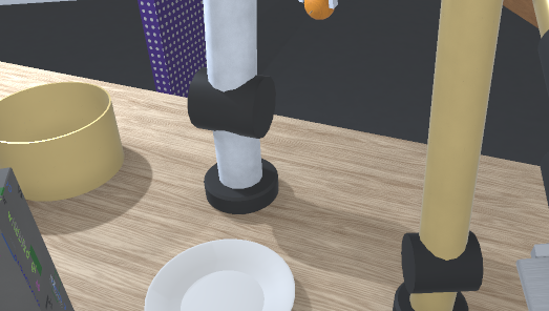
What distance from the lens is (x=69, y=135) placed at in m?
0.793

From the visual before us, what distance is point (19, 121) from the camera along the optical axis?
93.1 centimetres

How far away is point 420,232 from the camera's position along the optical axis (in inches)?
21.21

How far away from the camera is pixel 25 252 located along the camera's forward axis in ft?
1.244

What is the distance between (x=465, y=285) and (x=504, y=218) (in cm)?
27.8

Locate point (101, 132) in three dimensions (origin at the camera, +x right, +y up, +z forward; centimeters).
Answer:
(-27.8, 3.6, 83.9)

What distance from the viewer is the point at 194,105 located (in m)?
0.716

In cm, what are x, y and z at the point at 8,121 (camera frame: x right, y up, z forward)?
(-45.8, 5.9, 91.2)

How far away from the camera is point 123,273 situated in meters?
0.709

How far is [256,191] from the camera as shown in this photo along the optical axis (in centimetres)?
78.4

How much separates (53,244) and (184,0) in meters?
1.277

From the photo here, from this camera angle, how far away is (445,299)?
55.4cm
